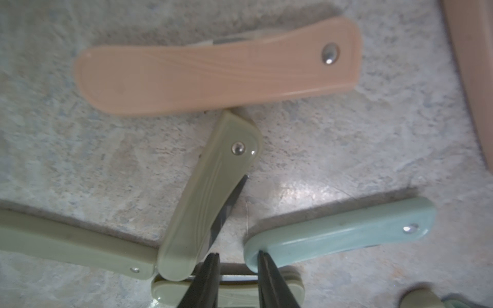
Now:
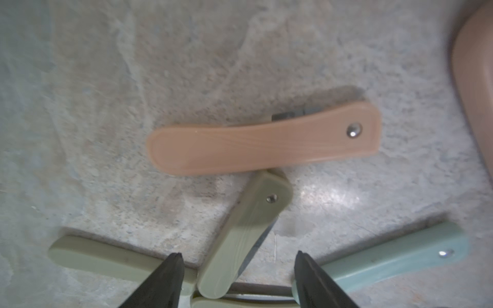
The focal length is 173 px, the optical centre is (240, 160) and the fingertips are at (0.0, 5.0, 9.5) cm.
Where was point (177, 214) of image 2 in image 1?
[129, 177]
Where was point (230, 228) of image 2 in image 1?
[189, 191]
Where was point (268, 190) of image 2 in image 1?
[233, 137]
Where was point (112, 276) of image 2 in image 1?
[55, 259]
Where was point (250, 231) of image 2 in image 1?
[213, 194]
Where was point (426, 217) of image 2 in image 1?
[408, 176]
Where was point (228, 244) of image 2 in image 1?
[188, 212]
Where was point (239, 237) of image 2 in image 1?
[200, 202]
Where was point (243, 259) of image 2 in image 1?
[207, 232]
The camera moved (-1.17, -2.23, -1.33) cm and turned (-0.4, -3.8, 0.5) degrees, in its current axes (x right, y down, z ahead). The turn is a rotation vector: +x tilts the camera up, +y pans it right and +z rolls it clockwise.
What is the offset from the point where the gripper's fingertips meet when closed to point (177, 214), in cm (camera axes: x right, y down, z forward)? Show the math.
Same point in image 1: (129, 177)
Lens distortion: small
Corrected for the turn = (129, 177) rotated by (0.4, 3.8, -0.5) degrees = (145, 176)
Disparity in y = 176 − 214 = -38 px
Pixels from centre = 176 − 160 = 16 px
Depth = (focal length × move down − pixels from centre × move ahead) / disparity = (173 × (-2.23) − 16 × (-1.33)) / (-38) = (-385.79 − (-21.28)) / (-38) = -364.51 / (-38) = 9.6 cm
Right of the camera ≈ -3.5 cm
Down from the camera ≈ 2.8 cm
Offset = (right, down, depth) − fingertips = (-3.5, 2.8, 9.6) − (0.0, 5.0, 9.5) = (-3.5, -2.2, 0.1) cm
Between the fingers? no
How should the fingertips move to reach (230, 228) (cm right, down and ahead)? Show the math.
Same point in image 1: (189, 191)
Lens distortion: small
Corrected for the turn = (189, 191) rotated by (0.4, 3.8, -0.5) degrees = (202, 190)
Disparity in y = 190 − 228 = -38 px
Pixels from centre = 190 − 160 = 30 px
Depth = (focal length × move down − pixels from centre × move ahead) / disparity = (173 × (-2.23) − 30 × (-1.33)) / (-38) = (-385.79 − (-39.9)) / (-38) = -345.89 / (-38) = 9.1 cm
Right of the camera ≈ -0.5 cm
Down from the camera ≈ 3.3 cm
Offset = (right, down, depth) − fingertips = (-0.5, 3.3, 9.1) − (0.0, 5.0, 9.5) = (-0.5, -1.7, -0.4) cm
Between the fingers? maybe
